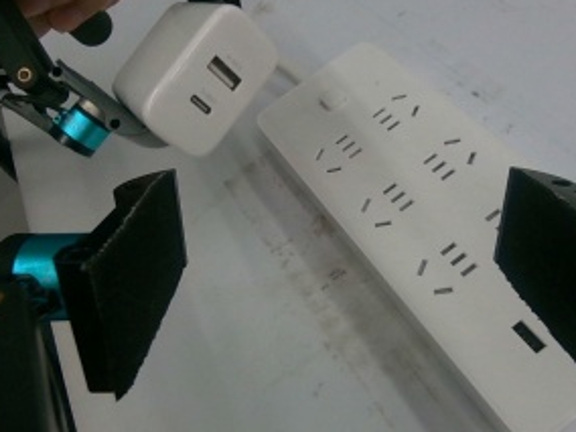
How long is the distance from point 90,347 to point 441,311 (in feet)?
0.465

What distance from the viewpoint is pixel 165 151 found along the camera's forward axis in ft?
1.053

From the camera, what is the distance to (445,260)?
0.615ft

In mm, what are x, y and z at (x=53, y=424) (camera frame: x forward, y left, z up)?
(50, 26, -24)

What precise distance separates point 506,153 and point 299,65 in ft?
0.558

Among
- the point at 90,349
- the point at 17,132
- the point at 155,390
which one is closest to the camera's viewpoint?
the point at 90,349

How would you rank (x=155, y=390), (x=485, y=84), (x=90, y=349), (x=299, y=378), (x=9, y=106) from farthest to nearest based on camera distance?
(x=485, y=84)
(x=155, y=390)
(x=299, y=378)
(x=9, y=106)
(x=90, y=349)

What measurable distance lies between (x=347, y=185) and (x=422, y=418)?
4.43 inches

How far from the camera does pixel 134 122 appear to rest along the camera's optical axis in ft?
0.502

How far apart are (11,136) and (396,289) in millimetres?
363

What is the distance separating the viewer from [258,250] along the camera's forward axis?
10.05 inches

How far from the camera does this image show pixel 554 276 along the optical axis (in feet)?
0.291

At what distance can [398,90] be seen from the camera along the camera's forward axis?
241 mm

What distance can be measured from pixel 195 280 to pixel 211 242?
0.025 meters

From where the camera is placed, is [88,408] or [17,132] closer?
[88,408]

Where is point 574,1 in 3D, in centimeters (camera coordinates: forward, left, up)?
(26.9, -18.1, 13.5)

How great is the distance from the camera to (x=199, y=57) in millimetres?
142

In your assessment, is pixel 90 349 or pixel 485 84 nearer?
pixel 90 349

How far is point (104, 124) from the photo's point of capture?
0.155 meters

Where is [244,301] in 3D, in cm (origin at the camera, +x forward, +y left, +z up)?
(24.2, 2.4, -4.7)

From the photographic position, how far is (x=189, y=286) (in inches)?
10.18

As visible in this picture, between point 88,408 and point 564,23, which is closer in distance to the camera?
point 88,408

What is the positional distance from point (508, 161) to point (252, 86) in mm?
125
